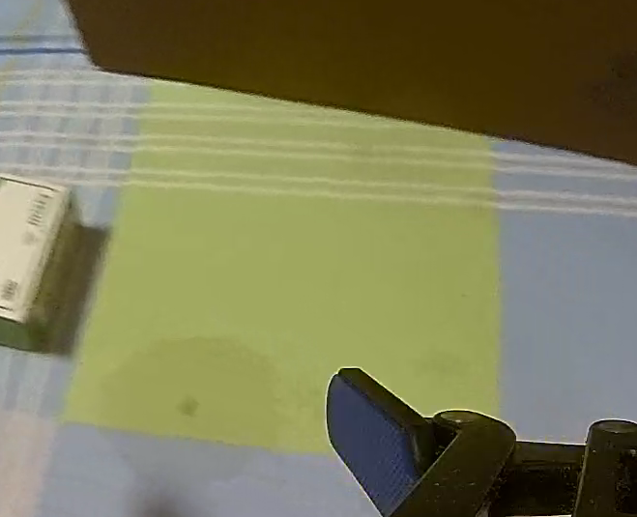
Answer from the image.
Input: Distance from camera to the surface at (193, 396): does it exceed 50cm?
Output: Nope.
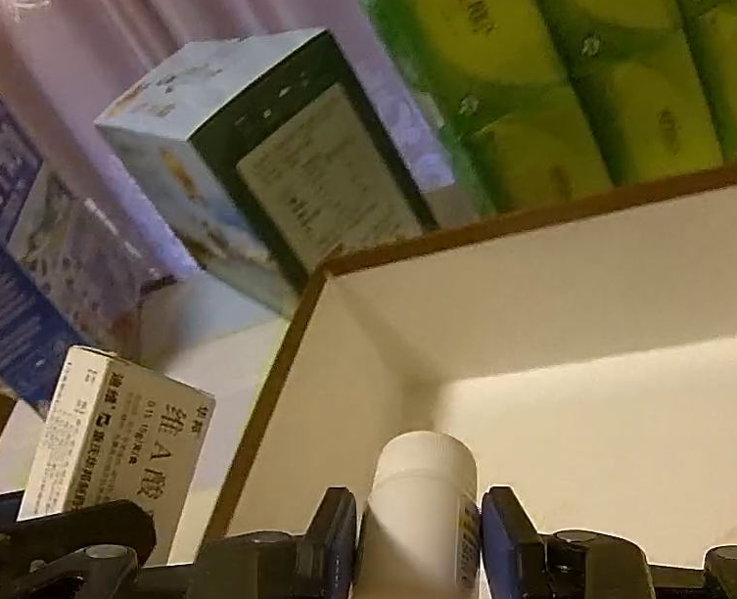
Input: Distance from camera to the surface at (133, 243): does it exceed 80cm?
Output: Yep.
